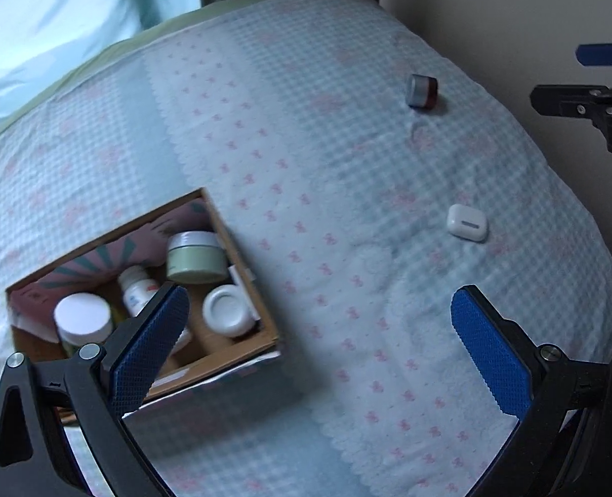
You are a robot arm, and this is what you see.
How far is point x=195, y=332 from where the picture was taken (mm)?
The camera is 334 mm from point x=195, y=332.
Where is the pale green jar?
The pale green jar is inside the open cardboard box.
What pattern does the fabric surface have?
Checks and small pink motifs
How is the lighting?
The lighting is dim, with a bluish tint.
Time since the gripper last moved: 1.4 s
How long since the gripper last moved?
1.4 s
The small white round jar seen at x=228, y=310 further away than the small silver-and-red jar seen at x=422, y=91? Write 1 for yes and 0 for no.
0
